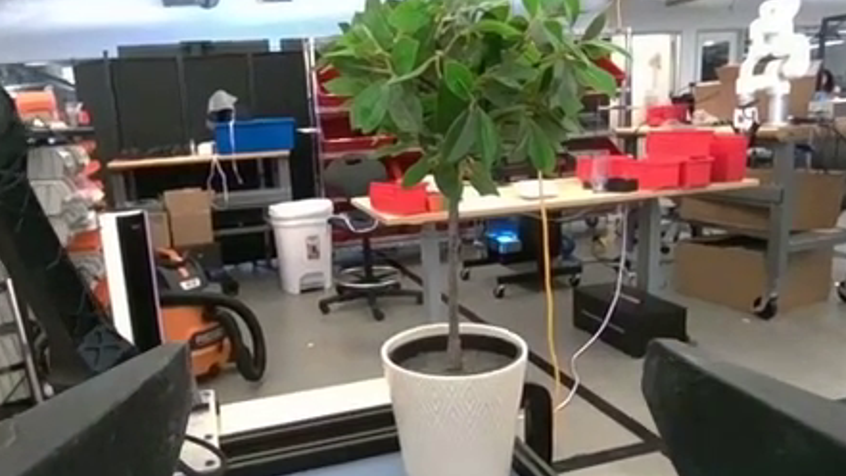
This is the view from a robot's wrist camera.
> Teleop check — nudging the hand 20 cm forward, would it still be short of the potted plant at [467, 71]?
Yes
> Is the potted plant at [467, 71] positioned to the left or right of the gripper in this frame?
Right
